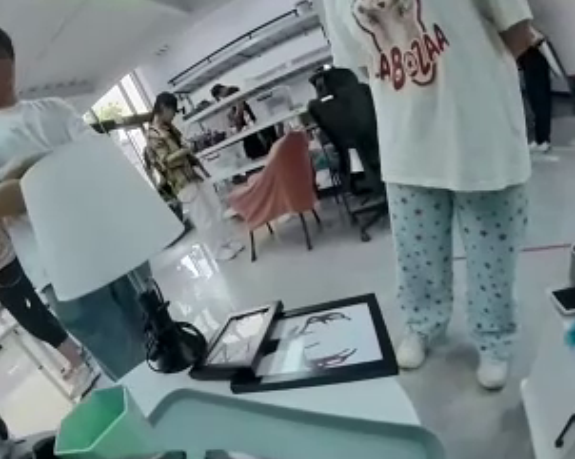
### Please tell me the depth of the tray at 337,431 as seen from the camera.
24.7 cm

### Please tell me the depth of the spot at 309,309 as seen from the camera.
44.8 cm

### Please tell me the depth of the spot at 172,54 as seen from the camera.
411.1 cm

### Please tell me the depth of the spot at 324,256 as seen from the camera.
216.9 cm

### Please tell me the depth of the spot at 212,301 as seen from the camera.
200.3 cm

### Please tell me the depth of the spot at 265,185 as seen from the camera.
222.4 cm

